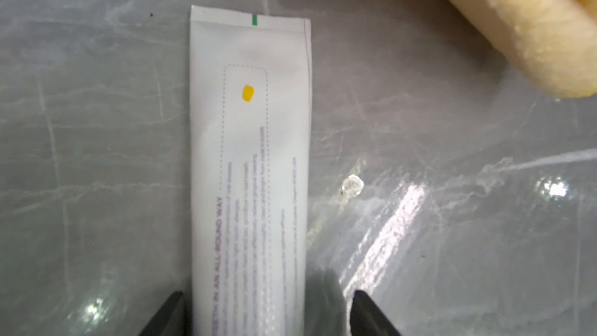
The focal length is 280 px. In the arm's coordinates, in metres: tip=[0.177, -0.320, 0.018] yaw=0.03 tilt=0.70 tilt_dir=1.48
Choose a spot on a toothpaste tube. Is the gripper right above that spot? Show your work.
Toothpaste tube: at (251, 181)
Where the gripper would land: (273, 306)
Gap right in the image ≈ -0.008 m
Gap up in the image ≈ 0.039 m
Image right, in the arm's axes = (cos(yaw), sin(yaw)) = (cos(0.03), sin(0.03)) = (1.000, 0.030)
Image up, in the arm's axes = (-sin(yaw), cos(yaw)) = (-0.030, 1.000)
Move = gap right × image right + gap up × image up = -0.008 × (1.000, 0.030) + 0.039 × (-0.030, 1.000) = (-0.009, 0.039) m
New position = tip + move = (0.177, -0.320) + (-0.009, 0.039) = (0.168, -0.281) m
Length of the move = √((-0.009)² + 0.039²) = 0.040 m
Lined up (within 0.02 m)? 0.040 ≥ 0.02, so no
